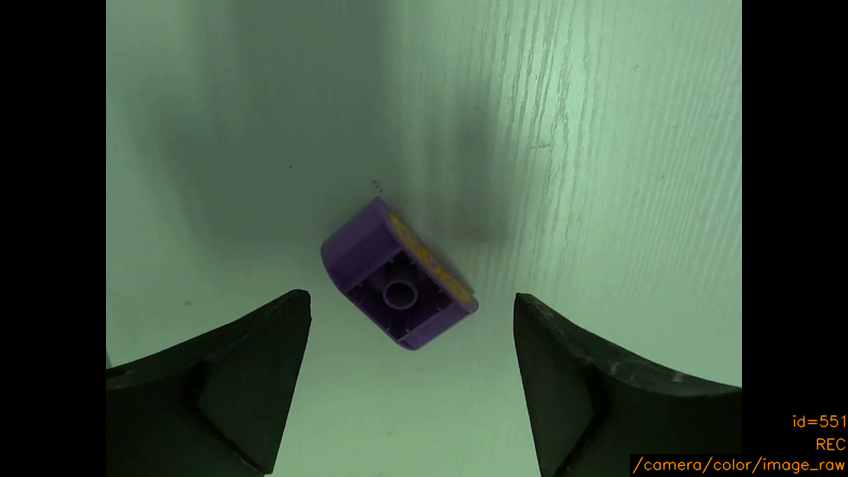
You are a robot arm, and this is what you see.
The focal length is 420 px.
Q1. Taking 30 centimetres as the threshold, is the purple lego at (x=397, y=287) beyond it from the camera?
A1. No

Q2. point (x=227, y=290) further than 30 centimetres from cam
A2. No

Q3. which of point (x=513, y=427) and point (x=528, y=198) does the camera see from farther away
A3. Point (x=513, y=427) sits farther back.

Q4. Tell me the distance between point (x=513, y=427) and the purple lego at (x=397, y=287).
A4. Just about 12 centimetres.

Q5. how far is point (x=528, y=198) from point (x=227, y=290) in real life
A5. roughly 14 centimetres

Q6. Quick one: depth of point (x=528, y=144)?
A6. About 16 centimetres.

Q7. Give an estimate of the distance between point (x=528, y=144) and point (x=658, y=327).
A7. Estimated: 11 centimetres.

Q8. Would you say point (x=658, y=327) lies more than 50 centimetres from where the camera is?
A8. No

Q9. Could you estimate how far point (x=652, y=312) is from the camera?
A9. It's roughly 19 centimetres from the lens.

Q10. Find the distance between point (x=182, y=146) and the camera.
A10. Looks like 16 centimetres.

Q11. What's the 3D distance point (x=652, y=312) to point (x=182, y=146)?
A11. Approximately 21 centimetres.

